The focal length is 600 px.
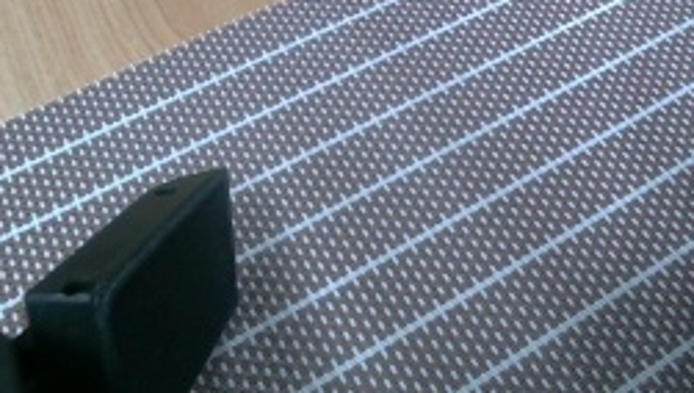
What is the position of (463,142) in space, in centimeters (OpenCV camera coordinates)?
(2.3, -1.0, 11.4)

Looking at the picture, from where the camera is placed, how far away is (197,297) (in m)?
0.08

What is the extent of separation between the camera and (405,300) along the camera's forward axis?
0.10m

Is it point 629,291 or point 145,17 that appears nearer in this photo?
point 629,291

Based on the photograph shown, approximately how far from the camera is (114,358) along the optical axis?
65mm

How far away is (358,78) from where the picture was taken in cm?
12.3

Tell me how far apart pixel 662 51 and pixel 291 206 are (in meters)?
0.08

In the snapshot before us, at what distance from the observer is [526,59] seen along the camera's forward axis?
0.396ft

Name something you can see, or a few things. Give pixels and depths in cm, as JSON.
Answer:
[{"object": "placemat", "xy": [407, 98], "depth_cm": 12.0}]

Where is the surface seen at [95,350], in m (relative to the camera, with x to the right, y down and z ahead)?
(-0.025, 0.015, 0.064)

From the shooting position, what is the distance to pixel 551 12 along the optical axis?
0.13 meters

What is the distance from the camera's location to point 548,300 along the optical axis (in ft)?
0.33

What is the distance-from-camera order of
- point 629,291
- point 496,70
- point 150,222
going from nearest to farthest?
point 150,222, point 629,291, point 496,70

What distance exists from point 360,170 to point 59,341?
0.203 feet

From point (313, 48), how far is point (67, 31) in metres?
0.06

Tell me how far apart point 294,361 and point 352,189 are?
0.03 m

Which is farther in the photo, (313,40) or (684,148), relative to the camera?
(313,40)

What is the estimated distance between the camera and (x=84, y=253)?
0.231ft
